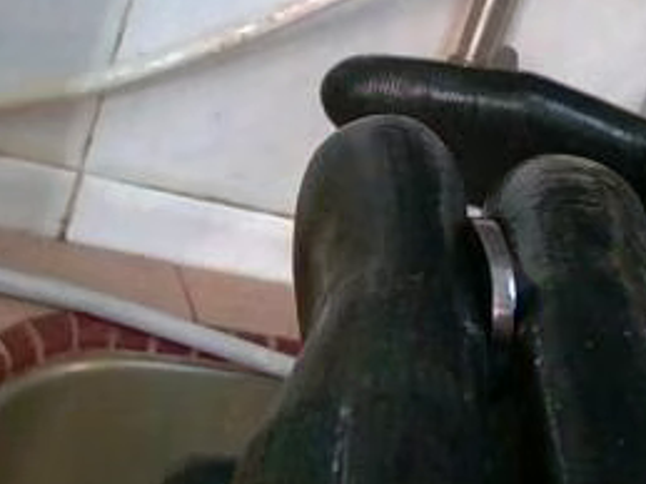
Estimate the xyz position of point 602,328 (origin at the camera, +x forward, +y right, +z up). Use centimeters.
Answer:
(7.3, 2.1, -0.6)

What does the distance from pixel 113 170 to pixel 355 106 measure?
13.16 inches

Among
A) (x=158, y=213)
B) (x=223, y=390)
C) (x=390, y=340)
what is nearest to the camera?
(x=390, y=340)

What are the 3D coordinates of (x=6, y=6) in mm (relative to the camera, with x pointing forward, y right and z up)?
(446, -140, 105)

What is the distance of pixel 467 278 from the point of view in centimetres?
8.0

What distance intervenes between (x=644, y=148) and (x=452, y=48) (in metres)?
0.356

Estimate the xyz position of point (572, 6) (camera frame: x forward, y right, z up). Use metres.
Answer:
(0.535, 0.138, 0.130)

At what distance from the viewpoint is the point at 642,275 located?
8.5 centimetres

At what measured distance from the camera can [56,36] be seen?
45.7 centimetres

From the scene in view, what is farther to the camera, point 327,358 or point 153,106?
point 153,106

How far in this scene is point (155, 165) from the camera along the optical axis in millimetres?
496

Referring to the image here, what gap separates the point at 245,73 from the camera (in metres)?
0.492

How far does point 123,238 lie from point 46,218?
39 mm

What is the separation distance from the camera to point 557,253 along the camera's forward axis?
84mm

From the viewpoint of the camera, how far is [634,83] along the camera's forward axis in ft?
1.863

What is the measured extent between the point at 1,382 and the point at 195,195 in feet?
0.510

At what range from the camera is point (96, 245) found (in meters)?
0.502

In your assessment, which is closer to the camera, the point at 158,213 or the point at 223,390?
the point at 223,390

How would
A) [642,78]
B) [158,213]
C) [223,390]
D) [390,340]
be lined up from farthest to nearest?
[642,78]
[158,213]
[223,390]
[390,340]

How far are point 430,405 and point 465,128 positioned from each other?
0.383 ft

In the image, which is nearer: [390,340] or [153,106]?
[390,340]

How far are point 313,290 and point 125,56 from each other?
406 mm

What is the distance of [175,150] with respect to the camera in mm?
496
